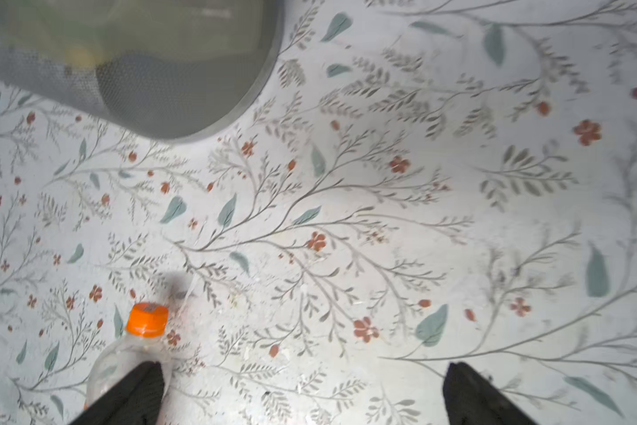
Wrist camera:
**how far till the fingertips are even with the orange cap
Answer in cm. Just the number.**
11.8

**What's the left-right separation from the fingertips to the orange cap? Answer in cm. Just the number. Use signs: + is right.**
-13.3

